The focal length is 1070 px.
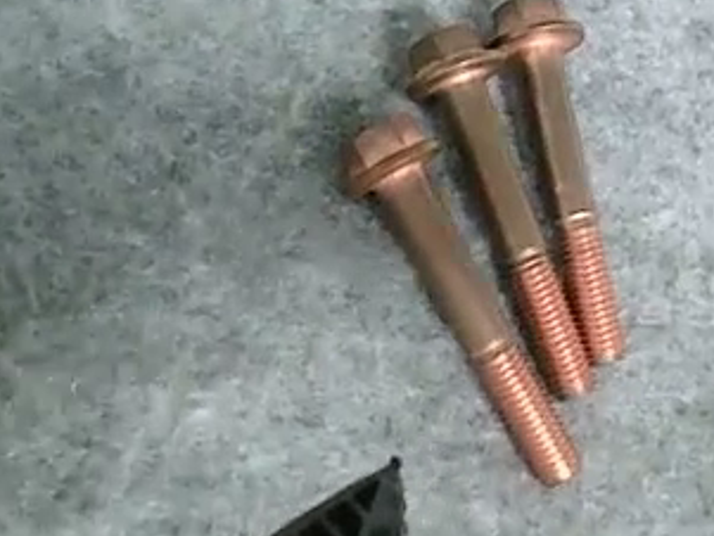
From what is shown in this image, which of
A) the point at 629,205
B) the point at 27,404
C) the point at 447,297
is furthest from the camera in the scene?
the point at 629,205

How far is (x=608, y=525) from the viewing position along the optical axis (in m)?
0.204

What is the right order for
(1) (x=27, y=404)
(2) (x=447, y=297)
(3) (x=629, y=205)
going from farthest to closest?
(3) (x=629, y=205) > (2) (x=447, y=297) > (1) (x=27, y=404)

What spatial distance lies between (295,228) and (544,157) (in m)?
0.054

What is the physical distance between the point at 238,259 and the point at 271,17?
0.169ft

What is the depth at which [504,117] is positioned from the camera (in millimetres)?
225

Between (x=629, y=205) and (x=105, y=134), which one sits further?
(x=629, y=205)

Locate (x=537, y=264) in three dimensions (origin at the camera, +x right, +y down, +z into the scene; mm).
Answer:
(35, -1, 208)

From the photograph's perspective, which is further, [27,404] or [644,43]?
[644,43]

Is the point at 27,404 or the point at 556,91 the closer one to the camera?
the point at 27,404

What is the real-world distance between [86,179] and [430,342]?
2.70 inches

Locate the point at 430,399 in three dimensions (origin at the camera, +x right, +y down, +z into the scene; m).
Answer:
(0.014, 0.025, 0.201)

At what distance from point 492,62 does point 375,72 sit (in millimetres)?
24

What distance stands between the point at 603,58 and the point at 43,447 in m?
0.144

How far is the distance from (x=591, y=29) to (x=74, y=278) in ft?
0.415

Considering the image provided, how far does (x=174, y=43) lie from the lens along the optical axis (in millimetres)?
209

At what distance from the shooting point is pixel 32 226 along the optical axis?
19.0cm

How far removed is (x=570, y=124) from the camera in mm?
220

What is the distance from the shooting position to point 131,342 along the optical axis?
0.189 m

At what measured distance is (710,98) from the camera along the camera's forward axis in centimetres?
24.6

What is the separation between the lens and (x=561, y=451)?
0.200 meters

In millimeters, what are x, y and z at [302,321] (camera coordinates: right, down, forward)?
(-10, 10, 199)

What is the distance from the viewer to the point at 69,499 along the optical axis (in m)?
0.177
